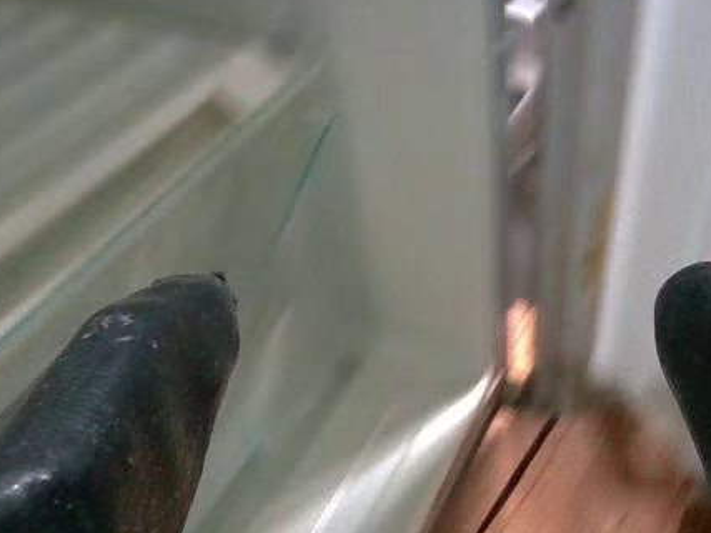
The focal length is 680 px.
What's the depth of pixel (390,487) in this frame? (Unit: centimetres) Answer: 38.3 centimetres.
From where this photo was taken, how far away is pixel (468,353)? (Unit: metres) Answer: 0.418 metres.
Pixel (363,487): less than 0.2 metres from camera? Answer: No.
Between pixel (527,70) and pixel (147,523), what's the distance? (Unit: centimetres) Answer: 24.6 centimetres.
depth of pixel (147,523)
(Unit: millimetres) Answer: 74 millimetres.
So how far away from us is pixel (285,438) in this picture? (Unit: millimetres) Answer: 400 millimetres.
